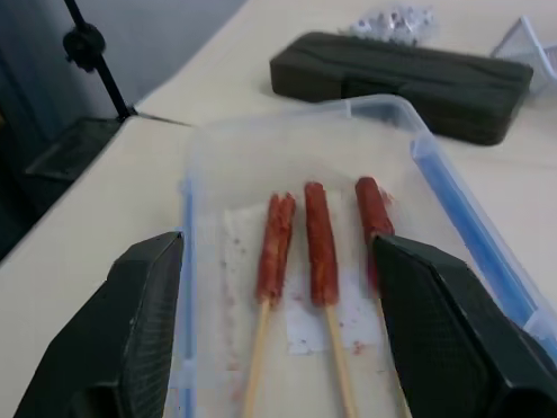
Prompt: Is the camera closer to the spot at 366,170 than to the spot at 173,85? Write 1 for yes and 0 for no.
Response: 1

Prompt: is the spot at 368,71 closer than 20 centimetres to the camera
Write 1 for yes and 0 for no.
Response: 0

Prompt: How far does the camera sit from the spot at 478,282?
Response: Somewhere near 7.4 centimetres.

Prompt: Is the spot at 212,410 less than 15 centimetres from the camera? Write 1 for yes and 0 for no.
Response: 0

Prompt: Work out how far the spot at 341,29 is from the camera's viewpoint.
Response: About 50.2 centimetres.

